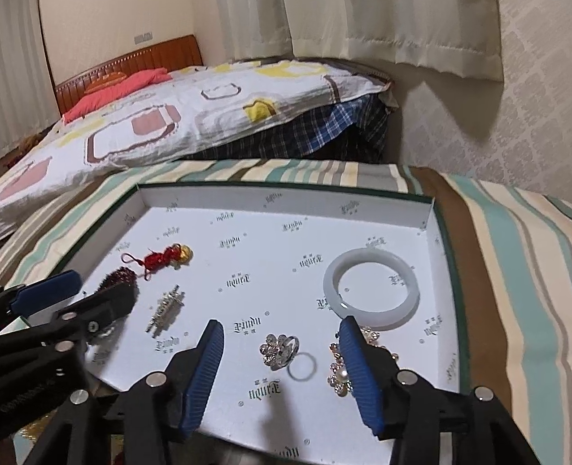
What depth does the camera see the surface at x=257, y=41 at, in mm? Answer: 1058 millimeters.
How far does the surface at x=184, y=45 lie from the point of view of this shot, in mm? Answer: 2009 millimeters.
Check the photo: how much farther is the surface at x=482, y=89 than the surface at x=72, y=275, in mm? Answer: 364 millimeters.
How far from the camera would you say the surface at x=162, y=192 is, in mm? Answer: 296 millimeters.
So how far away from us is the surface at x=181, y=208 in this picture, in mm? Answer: 301 millimeters.
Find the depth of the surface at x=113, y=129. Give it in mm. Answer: 597 millimeters.
